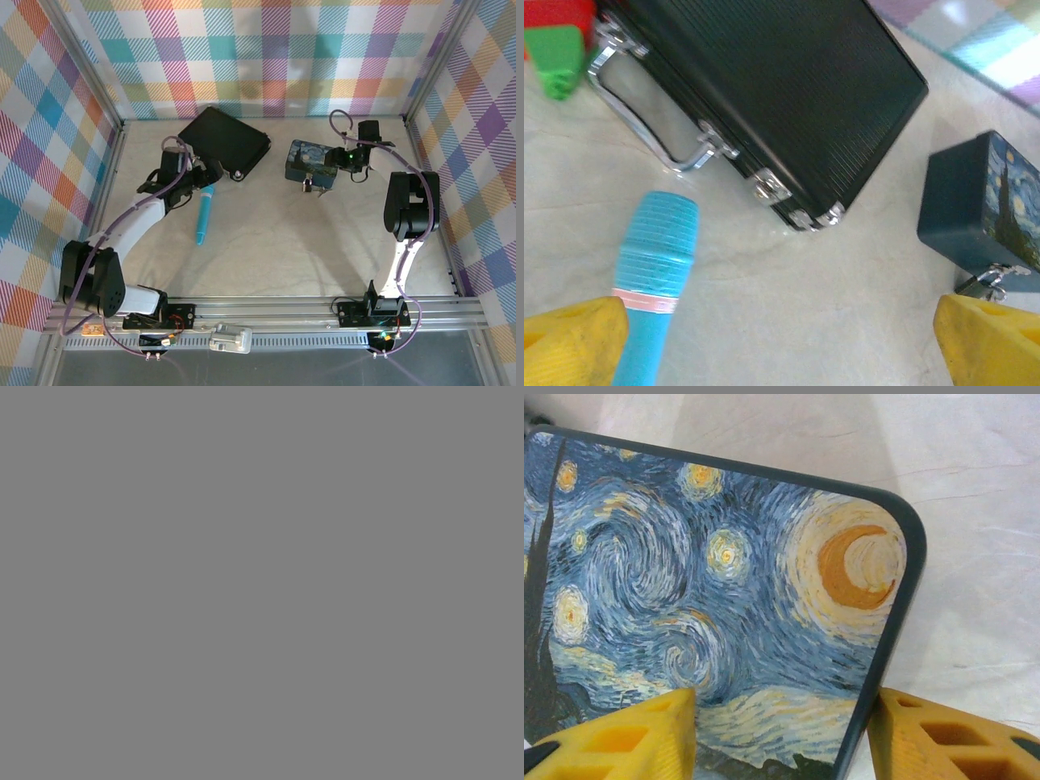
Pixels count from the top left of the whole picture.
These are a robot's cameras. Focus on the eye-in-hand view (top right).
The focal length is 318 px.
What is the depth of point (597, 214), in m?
0.207
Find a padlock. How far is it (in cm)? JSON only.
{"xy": [986, 281], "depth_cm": 35.0}
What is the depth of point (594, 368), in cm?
7.8
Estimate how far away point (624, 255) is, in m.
0.181
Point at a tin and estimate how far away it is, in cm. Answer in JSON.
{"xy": [980, 201], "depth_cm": 30.5}
